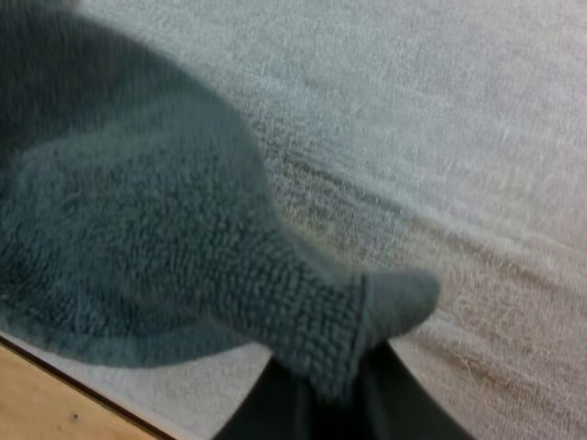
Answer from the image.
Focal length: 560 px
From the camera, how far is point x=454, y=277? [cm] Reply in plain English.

It's about 41.3 cm away.

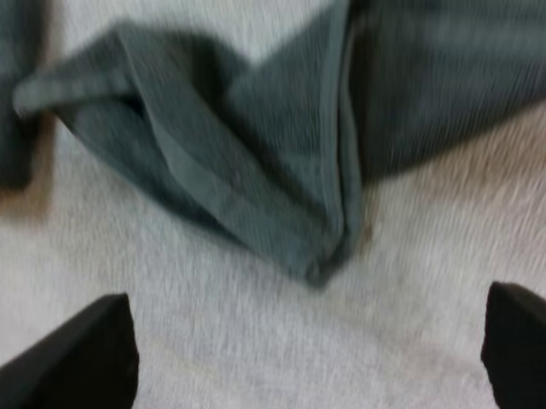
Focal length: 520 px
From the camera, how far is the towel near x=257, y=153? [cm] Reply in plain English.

It's about 28.5 cm away.

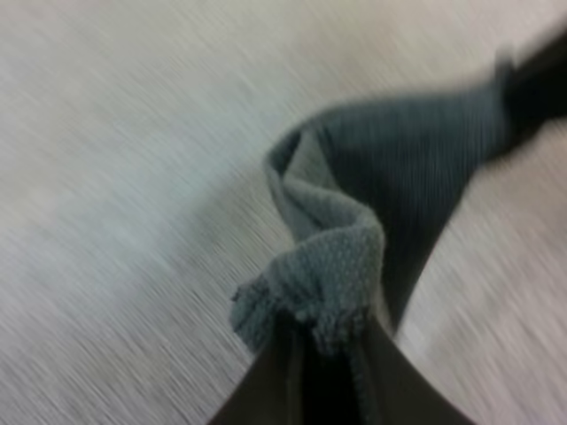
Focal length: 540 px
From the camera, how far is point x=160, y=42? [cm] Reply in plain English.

It's about 31.6 cm away.

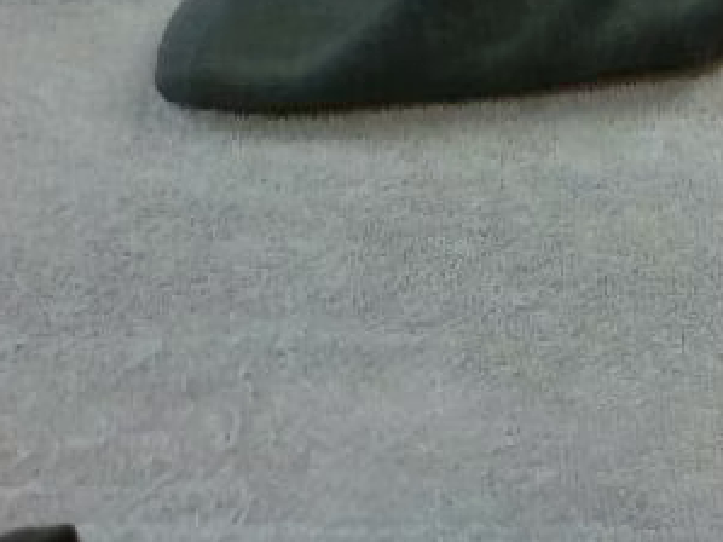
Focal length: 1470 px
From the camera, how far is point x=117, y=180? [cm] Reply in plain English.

It's about 53.4 cm away.

